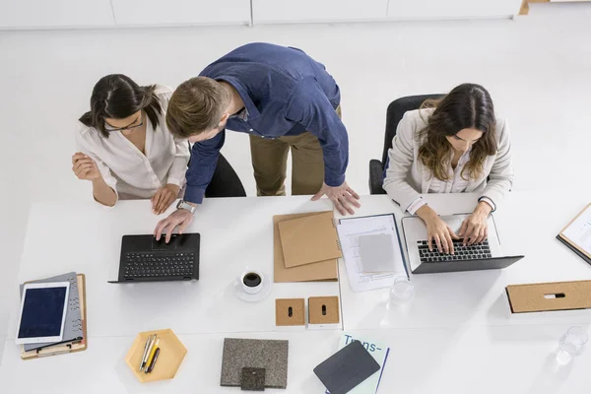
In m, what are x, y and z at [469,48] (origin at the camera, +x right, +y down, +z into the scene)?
(1.18, -1.01, 3.71)

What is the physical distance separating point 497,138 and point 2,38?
3.36 m

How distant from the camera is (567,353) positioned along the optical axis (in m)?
1.79

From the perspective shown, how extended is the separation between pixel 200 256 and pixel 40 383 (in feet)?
2.13

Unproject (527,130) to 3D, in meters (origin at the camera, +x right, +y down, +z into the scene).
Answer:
(1.42, -0.41, 3.35)

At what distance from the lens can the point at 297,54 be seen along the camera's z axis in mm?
1867

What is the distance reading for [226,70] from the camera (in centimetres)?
172

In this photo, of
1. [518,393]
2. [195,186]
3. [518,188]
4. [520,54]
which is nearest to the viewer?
[518,393]

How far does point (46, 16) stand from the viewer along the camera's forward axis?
3646 mm

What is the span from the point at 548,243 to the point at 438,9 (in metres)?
2.23

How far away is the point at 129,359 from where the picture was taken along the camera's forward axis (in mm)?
1771

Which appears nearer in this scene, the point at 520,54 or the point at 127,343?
the point at 127,343

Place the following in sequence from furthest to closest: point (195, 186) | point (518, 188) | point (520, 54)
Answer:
point (520, 54), point (518, 188), point (195, 186)

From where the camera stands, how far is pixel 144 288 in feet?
6.32

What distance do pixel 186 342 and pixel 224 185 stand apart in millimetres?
772

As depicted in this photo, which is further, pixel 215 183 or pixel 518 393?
pixel 215 183

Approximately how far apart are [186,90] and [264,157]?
102 cm

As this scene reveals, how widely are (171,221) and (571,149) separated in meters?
2.49

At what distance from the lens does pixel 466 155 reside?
2072mm

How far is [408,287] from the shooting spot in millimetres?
1867

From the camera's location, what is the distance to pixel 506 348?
1.81m

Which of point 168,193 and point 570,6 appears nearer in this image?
point 168,193

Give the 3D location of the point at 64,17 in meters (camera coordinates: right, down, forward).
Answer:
(-1.55, -1.20, 3.66)
